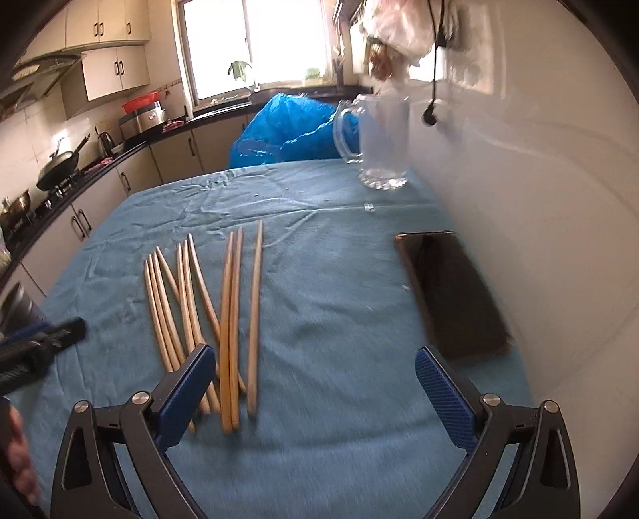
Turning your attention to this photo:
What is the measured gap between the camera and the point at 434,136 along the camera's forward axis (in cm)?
49.1

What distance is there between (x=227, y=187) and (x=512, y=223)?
0.491 meters

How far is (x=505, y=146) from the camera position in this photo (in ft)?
0.824

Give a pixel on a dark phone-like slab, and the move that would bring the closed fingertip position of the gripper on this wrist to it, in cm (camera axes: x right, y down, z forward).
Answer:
[451, 291], offset (12.4, -2.2, 7.2)

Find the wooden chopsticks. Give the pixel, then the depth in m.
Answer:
(211,309), 0.216 m

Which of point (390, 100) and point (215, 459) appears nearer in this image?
point (215, 459)

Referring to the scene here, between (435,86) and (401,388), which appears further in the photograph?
(435,86)

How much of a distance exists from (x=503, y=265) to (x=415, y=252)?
0.212 metres

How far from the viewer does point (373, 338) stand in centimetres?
18.9

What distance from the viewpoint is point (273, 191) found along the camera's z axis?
1.257ft

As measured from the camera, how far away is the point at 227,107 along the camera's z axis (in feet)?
4.229

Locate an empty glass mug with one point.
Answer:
(379, 139)

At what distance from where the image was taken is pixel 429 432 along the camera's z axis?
128mm

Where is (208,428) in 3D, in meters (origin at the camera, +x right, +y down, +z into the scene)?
(-0.078, 0.112, 0.141)

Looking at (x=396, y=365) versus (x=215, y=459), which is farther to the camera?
(x=396, y=365)

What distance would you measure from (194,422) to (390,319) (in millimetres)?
179

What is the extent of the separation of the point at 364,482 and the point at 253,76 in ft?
6.280

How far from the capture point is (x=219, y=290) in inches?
9.37

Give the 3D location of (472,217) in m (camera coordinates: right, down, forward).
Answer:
(0.304, -0.112, 0.396)

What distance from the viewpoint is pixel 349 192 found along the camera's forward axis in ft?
1.175
